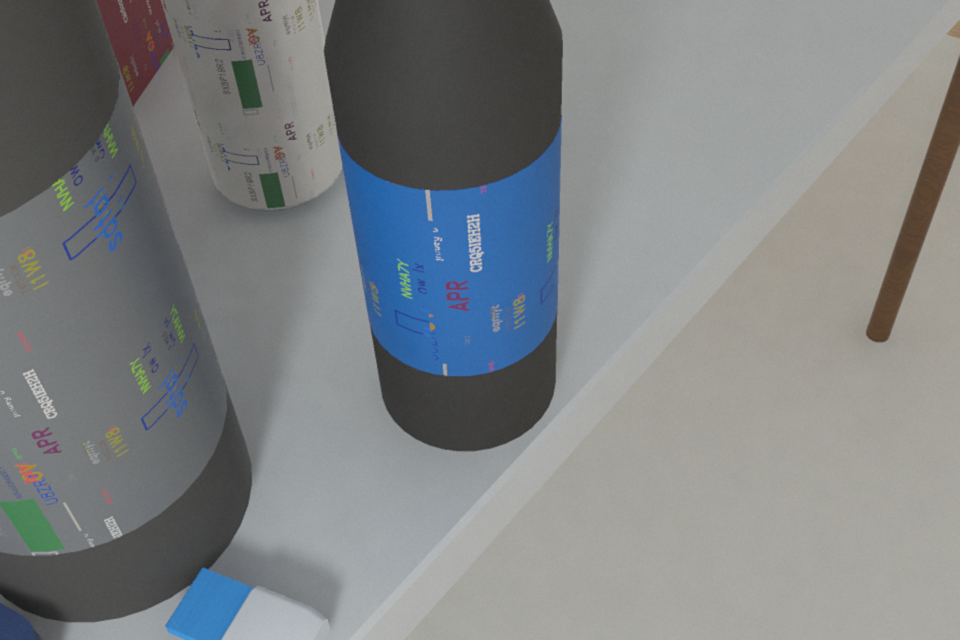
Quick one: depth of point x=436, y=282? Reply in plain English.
It's 12 inches away.
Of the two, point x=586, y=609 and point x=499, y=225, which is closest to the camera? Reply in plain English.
The closer one is point x=499, y=225.
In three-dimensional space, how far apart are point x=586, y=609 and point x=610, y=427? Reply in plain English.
My estimate is 9 inches.
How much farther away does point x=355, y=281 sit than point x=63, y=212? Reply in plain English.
7 inches, approximately.
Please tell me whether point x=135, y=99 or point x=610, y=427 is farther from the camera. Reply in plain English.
Point x=610, y=427 is farther.
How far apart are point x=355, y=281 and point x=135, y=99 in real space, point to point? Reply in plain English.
My estimate is 6 inches.
